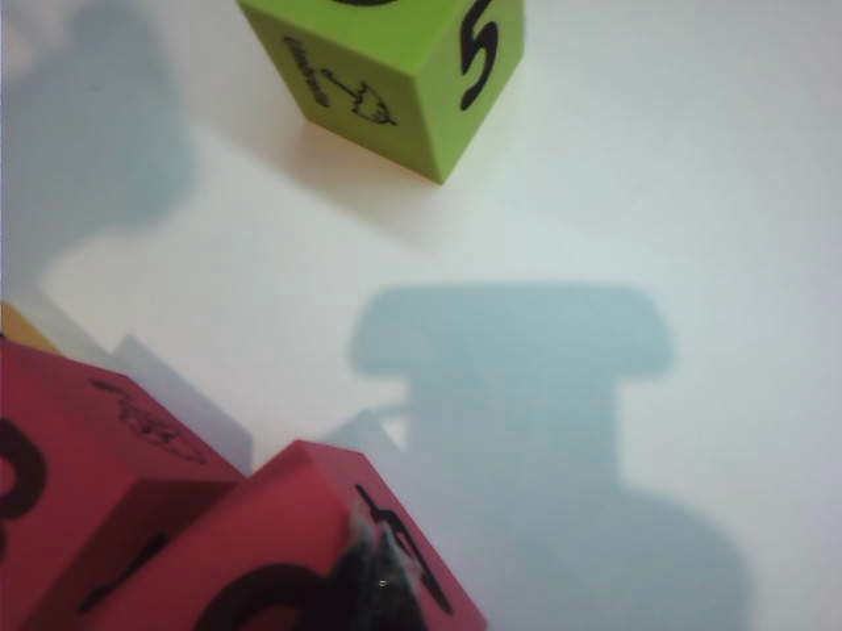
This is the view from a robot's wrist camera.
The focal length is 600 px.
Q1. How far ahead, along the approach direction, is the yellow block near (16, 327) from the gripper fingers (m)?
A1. 0.088 m

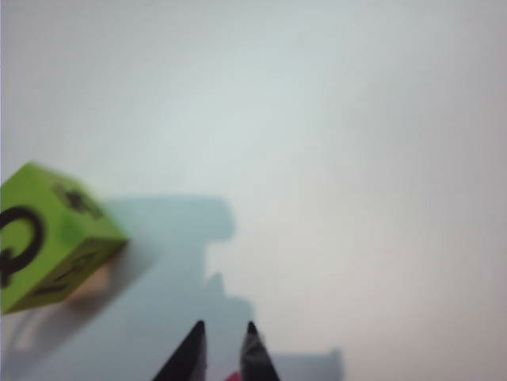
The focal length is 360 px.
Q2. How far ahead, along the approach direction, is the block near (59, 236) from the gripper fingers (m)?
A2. 0.074 m

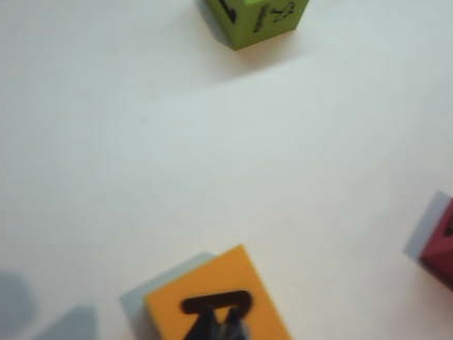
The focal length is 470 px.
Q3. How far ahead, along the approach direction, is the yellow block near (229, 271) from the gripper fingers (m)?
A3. 0.093 m

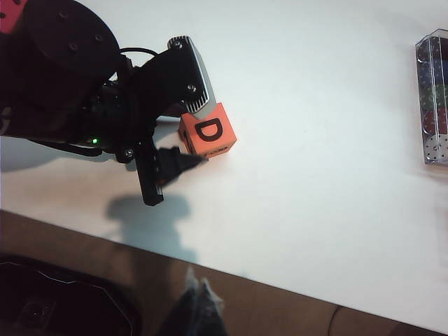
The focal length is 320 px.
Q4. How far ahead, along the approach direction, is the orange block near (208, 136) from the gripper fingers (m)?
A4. 0.268 m

